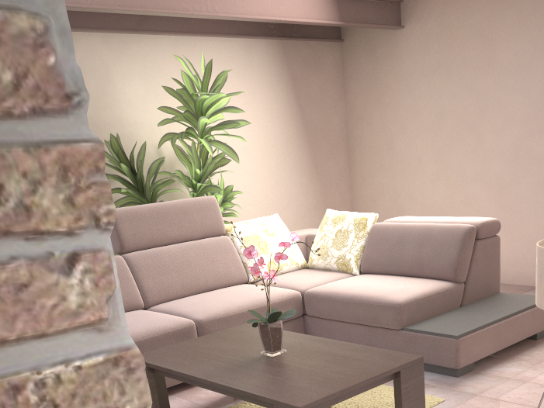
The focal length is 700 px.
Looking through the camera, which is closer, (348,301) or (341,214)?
(348,301)

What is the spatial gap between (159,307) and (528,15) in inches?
133

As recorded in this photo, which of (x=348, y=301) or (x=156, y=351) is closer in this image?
(x=156, y=351)

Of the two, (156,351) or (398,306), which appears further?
(398,306)

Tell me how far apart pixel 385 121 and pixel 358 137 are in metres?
0.35

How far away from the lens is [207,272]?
4575 mm

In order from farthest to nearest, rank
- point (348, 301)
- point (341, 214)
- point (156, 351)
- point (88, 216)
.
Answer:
point (341, 214)
point (348, 301)
point (156, 351)
point (88, 216)

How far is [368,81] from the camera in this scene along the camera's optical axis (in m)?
6.69

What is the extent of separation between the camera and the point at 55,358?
50cm

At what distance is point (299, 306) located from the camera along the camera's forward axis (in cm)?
434

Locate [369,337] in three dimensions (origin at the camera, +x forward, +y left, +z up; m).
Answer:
(3.97, -0.55, -0.74)

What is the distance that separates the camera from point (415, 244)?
4.39m

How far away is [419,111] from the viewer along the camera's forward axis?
6279 mm

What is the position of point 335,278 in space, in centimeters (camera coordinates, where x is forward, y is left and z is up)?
(460, -41, -47)

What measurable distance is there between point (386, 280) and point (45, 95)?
3912 mm

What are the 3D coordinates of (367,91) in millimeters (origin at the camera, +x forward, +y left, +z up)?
(6707, -854, 955)

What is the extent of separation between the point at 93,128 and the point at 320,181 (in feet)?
7.18

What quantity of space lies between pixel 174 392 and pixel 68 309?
3.47 meters

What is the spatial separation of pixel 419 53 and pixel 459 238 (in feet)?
8.11

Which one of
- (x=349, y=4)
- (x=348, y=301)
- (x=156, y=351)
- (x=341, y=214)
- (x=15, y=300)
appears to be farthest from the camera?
(x=349, y=4)

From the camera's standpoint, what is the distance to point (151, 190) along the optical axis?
5265 mm

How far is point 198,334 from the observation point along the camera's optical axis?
12.7ft

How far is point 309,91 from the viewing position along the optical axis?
6.65 meters
